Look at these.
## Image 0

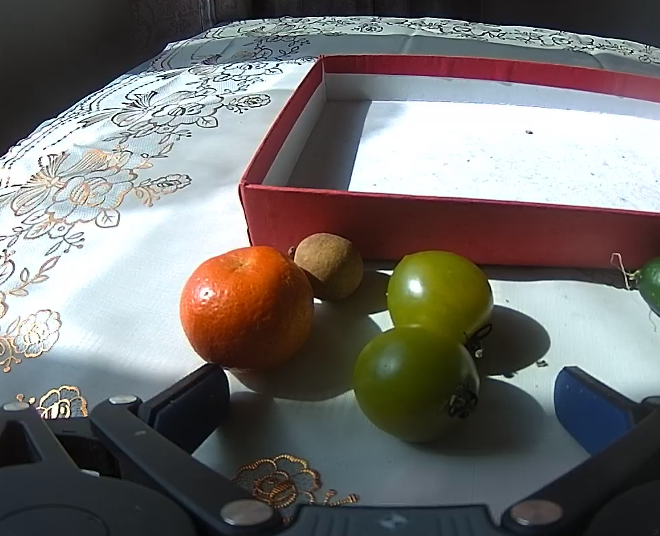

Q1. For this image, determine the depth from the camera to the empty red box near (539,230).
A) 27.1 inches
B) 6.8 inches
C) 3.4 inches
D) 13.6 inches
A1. B

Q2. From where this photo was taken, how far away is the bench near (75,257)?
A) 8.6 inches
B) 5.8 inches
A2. A

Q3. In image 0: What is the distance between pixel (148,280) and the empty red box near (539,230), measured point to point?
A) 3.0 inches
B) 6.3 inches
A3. B

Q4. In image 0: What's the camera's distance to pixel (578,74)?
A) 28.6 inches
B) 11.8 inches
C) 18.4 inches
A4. B

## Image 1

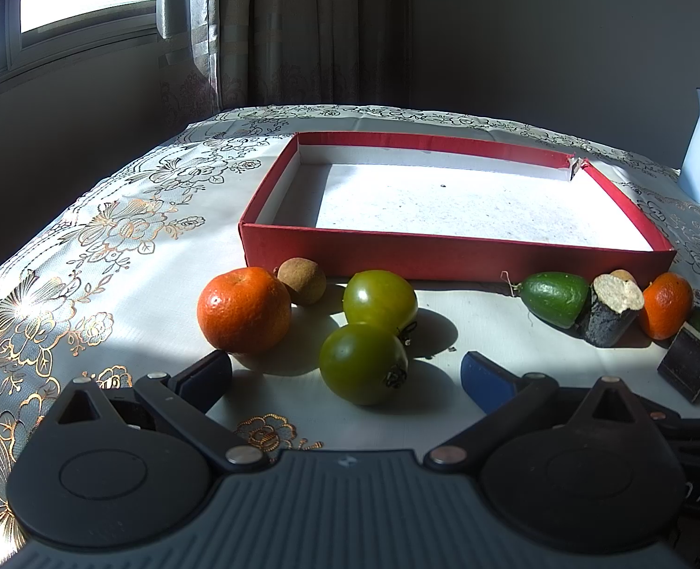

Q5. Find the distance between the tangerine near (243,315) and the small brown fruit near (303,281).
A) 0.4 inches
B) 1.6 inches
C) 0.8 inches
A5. B

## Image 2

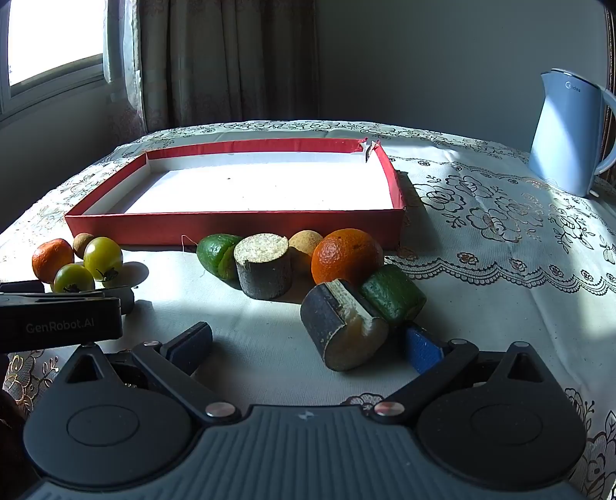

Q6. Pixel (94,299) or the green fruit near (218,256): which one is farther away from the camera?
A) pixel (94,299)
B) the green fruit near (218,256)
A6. B

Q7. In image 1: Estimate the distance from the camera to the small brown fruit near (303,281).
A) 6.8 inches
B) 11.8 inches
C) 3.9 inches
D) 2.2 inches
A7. A

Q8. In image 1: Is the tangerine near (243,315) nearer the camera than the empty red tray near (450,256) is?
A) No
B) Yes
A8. B

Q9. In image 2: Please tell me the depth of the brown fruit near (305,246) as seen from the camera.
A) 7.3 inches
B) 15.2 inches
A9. A

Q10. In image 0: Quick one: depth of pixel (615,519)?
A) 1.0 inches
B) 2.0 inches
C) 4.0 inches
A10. B

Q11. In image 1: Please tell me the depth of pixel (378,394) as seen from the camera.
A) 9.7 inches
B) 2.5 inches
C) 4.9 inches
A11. C

